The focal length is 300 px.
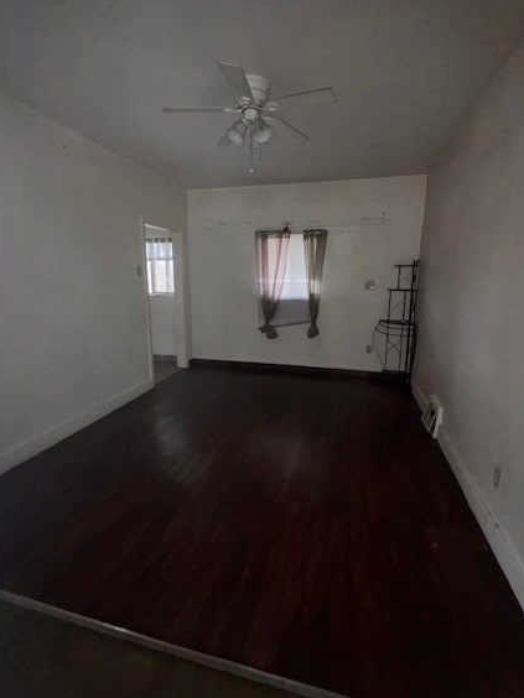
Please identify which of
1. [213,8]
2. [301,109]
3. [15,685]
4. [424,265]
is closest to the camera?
[15,685]

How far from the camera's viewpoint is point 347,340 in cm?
418

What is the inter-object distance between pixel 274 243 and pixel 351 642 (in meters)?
3.87

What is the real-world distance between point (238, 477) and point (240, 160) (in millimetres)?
3070

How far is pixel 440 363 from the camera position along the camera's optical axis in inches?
104

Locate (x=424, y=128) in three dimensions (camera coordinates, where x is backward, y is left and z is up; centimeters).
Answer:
(-238, -135, 184)

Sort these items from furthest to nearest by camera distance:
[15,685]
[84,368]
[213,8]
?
[84,368] → [213,8] → [15,685]

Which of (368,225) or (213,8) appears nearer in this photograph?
(213,8)

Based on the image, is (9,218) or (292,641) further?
(9,218)

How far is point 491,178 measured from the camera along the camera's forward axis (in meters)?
1.77

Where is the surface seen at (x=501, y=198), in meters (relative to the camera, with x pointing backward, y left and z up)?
(-1.64, -1.36, 0.86)

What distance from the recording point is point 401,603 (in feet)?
4.38

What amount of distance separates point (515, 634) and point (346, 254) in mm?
3621

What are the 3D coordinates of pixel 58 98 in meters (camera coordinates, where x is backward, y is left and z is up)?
(-2.06, 1.40, 1.75)

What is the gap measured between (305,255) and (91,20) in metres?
3.01

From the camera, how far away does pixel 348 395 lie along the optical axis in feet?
12.0

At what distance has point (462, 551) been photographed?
5.17 ft

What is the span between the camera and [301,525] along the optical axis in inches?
69.2

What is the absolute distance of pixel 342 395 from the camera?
12.0 ft

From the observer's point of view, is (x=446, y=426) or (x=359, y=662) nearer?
(x=359, y=662)

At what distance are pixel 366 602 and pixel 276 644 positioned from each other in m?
0.41

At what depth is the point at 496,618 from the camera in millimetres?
1276

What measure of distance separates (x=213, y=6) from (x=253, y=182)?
2.66 metres
